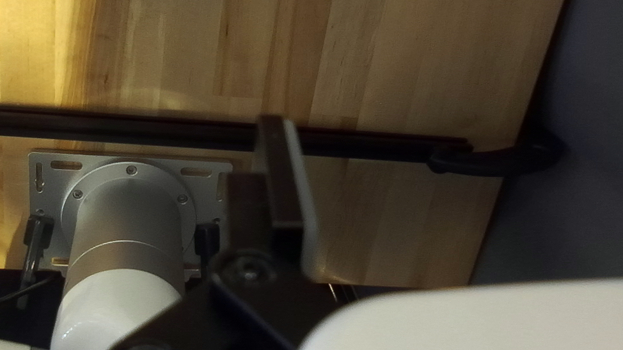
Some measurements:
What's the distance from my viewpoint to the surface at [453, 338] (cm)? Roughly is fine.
8
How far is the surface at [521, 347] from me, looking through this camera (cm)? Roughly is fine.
8
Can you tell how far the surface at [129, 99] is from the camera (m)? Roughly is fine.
0.57
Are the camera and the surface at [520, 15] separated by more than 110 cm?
No.
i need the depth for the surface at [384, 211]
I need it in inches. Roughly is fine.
27
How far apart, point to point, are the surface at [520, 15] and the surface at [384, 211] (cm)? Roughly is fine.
21
